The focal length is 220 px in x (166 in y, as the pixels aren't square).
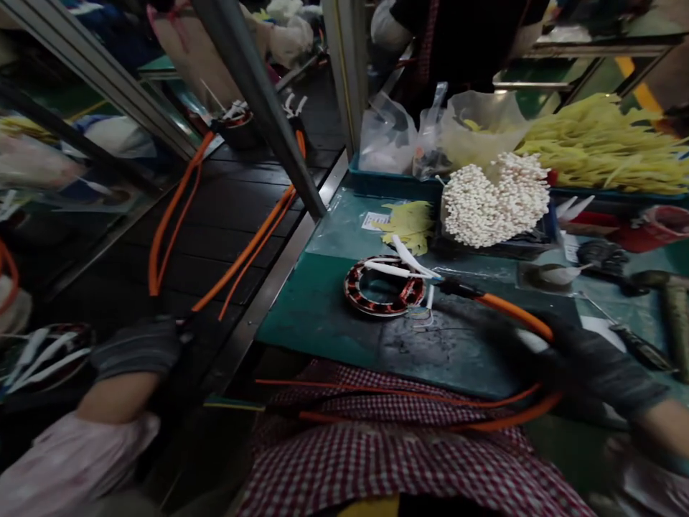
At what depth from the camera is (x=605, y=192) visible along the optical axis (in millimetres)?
355

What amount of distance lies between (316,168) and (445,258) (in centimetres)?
46.5

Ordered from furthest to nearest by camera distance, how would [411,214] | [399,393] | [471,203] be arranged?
[411,214] → [399,393] → [471,203]

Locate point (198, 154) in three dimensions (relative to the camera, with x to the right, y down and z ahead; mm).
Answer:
(-402, -381, 645)

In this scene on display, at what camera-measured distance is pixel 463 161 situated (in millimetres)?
389

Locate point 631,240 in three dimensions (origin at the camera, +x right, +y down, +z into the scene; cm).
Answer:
(51.8, -4.3, 38.0)

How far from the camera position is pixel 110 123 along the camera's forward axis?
2.019 ft

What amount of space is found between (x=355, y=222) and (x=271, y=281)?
0.242 meters

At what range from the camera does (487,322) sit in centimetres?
35.5

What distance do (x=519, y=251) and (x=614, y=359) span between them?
22.8 centimetres

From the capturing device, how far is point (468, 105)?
0.411 metres

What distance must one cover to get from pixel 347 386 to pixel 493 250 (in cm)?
41.2

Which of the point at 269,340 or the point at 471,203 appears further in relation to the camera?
the point at 269,340

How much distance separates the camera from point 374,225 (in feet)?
1.593

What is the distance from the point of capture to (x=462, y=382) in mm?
314

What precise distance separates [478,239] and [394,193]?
0.858 feet

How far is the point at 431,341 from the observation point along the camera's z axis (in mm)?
349

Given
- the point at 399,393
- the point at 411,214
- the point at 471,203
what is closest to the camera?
the point at 471,203

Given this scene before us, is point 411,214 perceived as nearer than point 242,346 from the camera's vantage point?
No

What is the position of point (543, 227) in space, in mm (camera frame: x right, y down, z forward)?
(363, -75, 391)

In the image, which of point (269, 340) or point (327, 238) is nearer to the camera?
point (269, 340)

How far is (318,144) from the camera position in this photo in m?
0.687

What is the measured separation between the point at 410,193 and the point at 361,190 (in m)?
0.112
